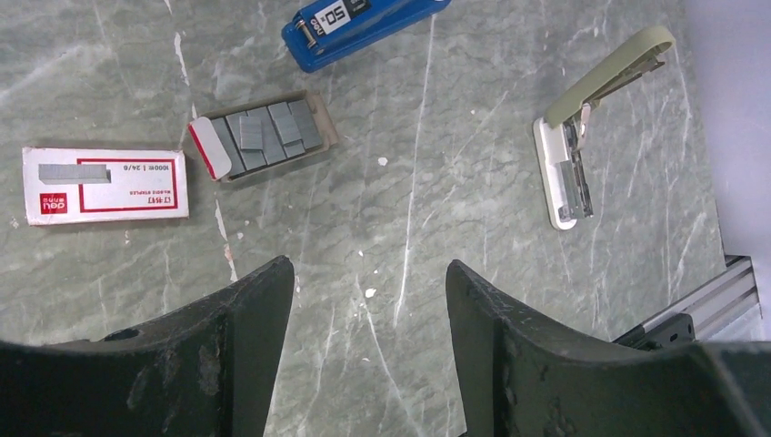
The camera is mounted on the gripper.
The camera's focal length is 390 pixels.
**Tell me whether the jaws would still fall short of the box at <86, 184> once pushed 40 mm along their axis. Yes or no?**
Yes

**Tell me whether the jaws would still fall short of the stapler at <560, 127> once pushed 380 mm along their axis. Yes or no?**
No

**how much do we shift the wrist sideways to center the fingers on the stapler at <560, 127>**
For the stapler at <560, 127>: 157 mm to the right.

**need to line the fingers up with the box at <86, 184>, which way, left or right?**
My answer: left.

